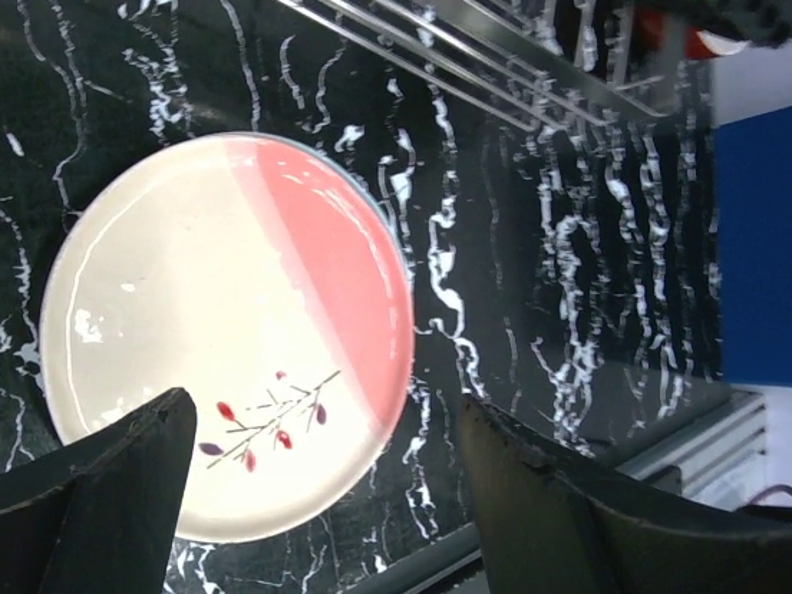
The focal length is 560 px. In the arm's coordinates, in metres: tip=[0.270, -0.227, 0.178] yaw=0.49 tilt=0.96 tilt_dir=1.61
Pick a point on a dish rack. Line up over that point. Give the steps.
Dish rack: pixel (462, 39)
Going straight down, the gripper lands at: (169, 362)
Gap right in the image ~ 0.207 m
Gap up in the image ~ 0.218 m
Image right, in the arm's axes = (cos(yaw), sin(yaw)) = (cos(0.49), sin(0.49)) = (0.882, 0.471)
Image up, in the arm's axes = (-sin(yaw), cos(yaw)) = (-0.471, 0.882)
Move = gap right * image right + gap up * image up = 0.207 * (0.882, 0.471) + 0.218 * (-0.471, 0.882) = (0.080, 0.290) m
New position = tip + move = (0.270, -0.227) + (0.080, 0.290) = (0.350, 0.063) m
Length of the move = sqrt(0.080**2 + 0.290**2) = 0.301 m
Lined up before moving (within 0.02 m)? 0.301 >= 0.02, so no
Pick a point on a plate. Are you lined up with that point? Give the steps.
Plate: pixel (233, 273)
Going straight down, the gripper lands at: (169, 362)
Gap right in the image ~ 0.033 m
Gap up in the image ~ 0.046 m
Image right, in the arm's axes = (cos(yaw), sin(yaw)) = (cos(0.49), sin(0.49)) = (0.882, 0.471)
Image up, in the arm's axes = (-sin(yaw), cos(yaw)) = (-0.471, 0.882)
Move = gap right * image right + gap up * image up = 0.033 * (0.882, 0.471) + 0.046 * (-0.471, 0.882) = (0.007, 0.056) m
New position = tip + move = (0.270, -0.227) + (0.007, 0.056) = (0.277, -0.171) m
Length of the move = sqrt(0.007**2 + 0.056**2) = 0.056 m
Lined up (within 0.02 m)? 0.056 >= 0.02, so no
